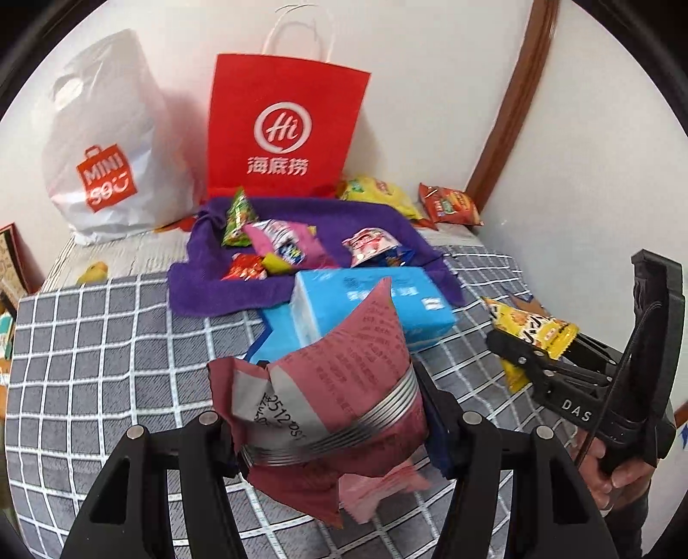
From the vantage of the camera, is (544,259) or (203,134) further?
(544,259)

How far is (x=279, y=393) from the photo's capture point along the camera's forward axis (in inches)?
3.05

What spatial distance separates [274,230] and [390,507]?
29.1 cm

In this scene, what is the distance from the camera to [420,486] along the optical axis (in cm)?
15.8

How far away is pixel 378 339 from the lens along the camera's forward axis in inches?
3.63

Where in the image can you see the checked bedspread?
(107, 344)

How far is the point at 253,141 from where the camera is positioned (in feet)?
1.084

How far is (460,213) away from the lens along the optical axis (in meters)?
0.601

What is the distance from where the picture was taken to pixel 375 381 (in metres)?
0.082

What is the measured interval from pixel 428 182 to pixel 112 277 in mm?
712

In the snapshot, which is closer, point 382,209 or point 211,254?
point 211,254

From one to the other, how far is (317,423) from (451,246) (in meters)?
0.494

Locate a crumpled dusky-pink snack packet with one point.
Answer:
[344,369]

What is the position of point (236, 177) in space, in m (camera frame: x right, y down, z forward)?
(-0.163, -0.192, 0.365)

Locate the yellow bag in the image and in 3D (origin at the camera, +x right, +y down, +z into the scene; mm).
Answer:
(528, 327), at (143, 21, 163)

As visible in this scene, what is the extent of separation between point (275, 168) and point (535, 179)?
2.075 feet

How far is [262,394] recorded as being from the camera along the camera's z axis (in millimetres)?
78

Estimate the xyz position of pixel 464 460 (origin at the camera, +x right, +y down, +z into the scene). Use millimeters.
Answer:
(37, 48, 62)

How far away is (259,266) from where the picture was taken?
288 millimetres

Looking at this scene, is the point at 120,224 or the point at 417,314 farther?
the point at 120,224

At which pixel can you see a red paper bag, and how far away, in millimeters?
(284, 125), 326 millimeters

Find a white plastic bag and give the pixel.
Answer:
(107, 150)
